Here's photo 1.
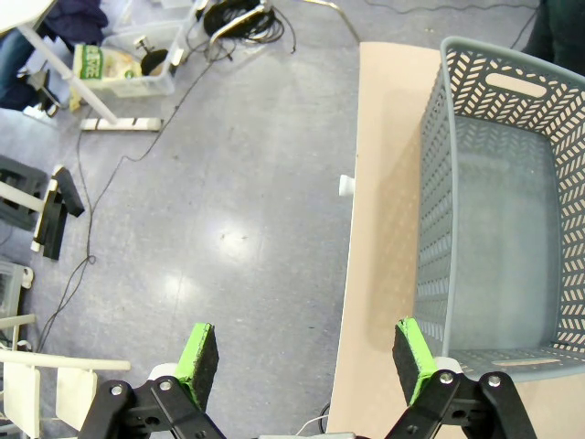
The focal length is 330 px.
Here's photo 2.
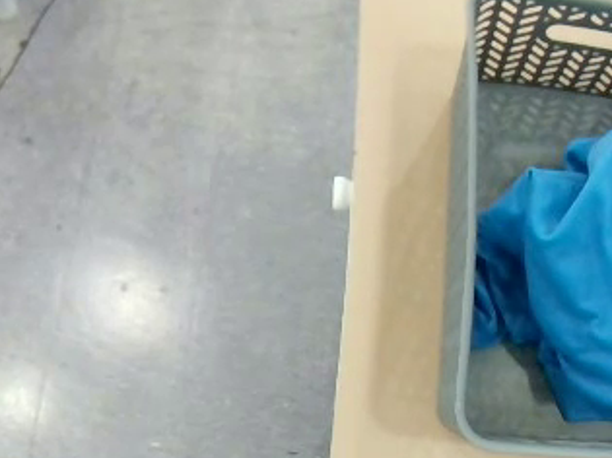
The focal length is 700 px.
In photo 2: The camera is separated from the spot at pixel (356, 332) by 51.5 cm.
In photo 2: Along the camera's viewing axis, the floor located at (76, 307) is 140.2 cm out.
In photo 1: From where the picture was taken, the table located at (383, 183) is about 36.1 cm away.
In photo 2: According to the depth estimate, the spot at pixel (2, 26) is 160.9 cm from the camera.
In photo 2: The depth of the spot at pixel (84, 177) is 148.3 cm.
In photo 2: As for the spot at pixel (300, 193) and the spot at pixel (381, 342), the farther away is the spot at pixel (300, 193).
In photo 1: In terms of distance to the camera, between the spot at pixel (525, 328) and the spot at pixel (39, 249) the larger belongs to the spot at pixel (39, 249).
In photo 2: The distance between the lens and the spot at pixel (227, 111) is 151.4 cm.
